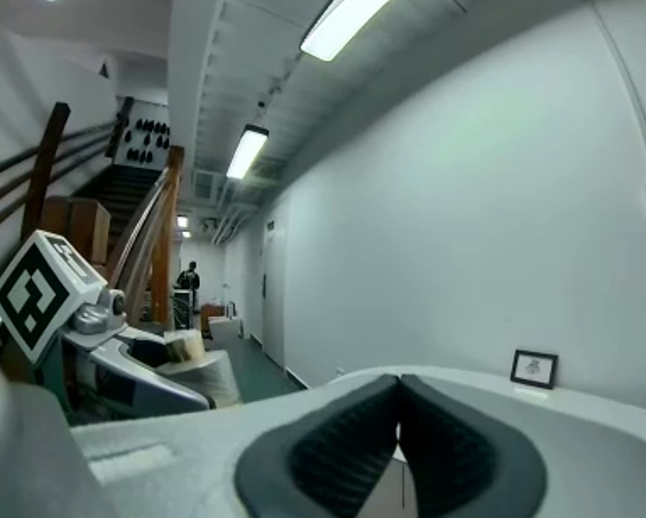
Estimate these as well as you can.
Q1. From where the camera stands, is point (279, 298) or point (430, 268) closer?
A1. point (430, 268)

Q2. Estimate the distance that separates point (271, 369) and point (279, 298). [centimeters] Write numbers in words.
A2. ninety centimetres

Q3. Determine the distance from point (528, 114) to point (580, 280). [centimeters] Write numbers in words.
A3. sixty-four centimetres

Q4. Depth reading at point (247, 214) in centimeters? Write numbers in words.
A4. four hundred fifty-six centimetres

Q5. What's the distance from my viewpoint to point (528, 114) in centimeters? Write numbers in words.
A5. sixty-six centimetres

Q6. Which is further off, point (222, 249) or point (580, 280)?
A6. point (222, 249)

